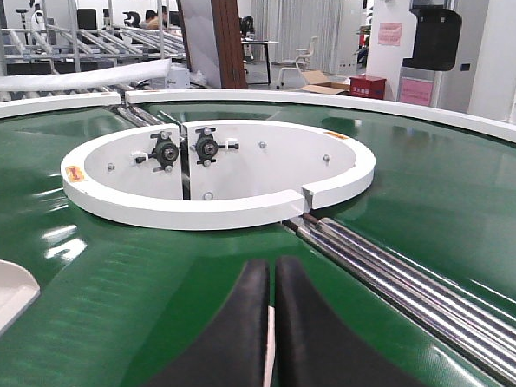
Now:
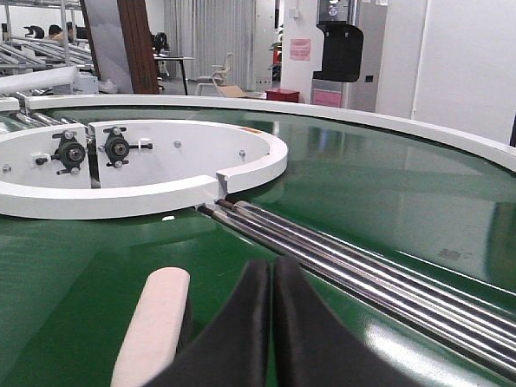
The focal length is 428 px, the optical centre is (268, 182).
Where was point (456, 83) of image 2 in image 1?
out of view
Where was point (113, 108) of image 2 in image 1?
[202, 102]
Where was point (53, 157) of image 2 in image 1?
[150, 156]
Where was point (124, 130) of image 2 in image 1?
[213, 130]
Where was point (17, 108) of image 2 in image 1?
[119, 102]
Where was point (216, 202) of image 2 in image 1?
[300, 216]
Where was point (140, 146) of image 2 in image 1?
[228, 146]
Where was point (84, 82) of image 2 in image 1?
[177, 74]
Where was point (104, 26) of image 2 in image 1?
[197, 18]
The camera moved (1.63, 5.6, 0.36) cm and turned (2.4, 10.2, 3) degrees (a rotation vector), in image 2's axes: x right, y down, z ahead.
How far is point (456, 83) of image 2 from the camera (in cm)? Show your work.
Same point in image 1: out of view, so can't triangulate
Depth by eye ≈ 321.6 cm
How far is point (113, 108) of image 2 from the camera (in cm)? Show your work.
Same point in image 1: (202, 102)
Lens distortion: small
Corrected for the turn = (202, 102) rotated by (-2.4, -10.2, -3) degrees = (118, 123)
Shift in y = 123 - 108 = 15 px
Pixels from centre = 123 - 182 = -59 px
Depth = (focal length · move down - pixels from centre · move ahead) / shift = (428 · 5.6 - (-59) · 0.36) / 15 = (2396.8 - (-21.24)) / 15 = 2418.04 / 15 = 161.2 cm
